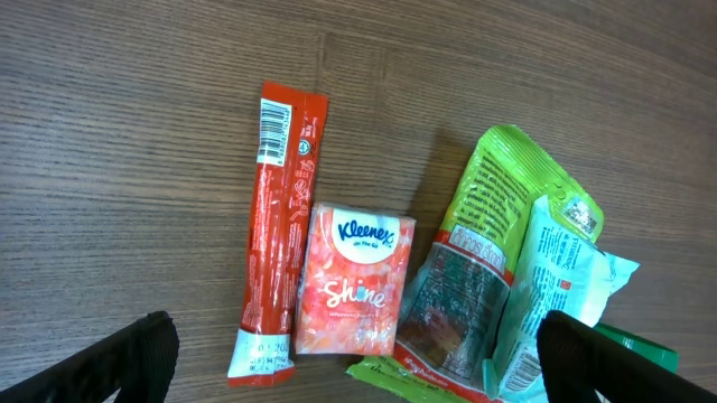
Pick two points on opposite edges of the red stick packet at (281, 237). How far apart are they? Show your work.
Actual size ≈ 2.8 cm
Opposite edges: (248, 233), (304, 240)
Size in the image = √((304 - 248)² + (240 - 233)²) = 56 px
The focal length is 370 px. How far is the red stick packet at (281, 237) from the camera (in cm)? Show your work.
Depth = focal length · actual size / size in the image = 370 · 2.8 / 56 = 18.5 cm
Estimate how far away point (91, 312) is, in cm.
16.5
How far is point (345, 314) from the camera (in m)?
0.179
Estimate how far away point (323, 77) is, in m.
0.196
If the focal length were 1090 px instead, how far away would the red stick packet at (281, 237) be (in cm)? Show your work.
Depth = focal length · actual size / size in the image = 1090 · 2.8 / 56 = 54.5 cm
